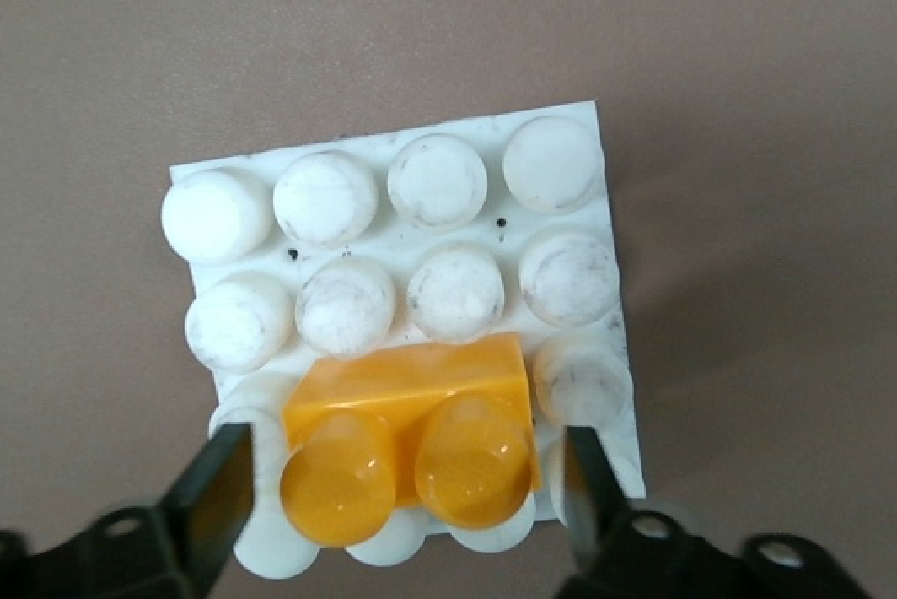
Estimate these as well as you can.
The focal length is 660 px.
Operator: The yellow block @ <413, 424> — how wide is it in reality? Reply in plain English.
Robot: 4.0 centimeters wide.
Operator: Check the length of the yellow block @ <413, 424>. Reply in plain English.
Robot: I'd say 5.7 centimeters.
Operator: Estimate the distance from the camera to the yellow block @ <413, 424>. Reply in plain English.
Robot: About 16.0 centimeters from the camera.
